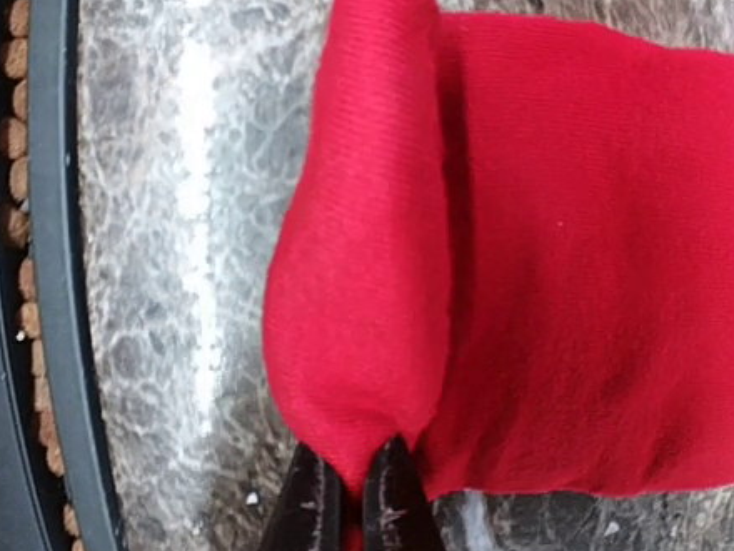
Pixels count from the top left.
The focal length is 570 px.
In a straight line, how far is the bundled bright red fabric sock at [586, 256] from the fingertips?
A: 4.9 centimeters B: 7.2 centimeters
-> A
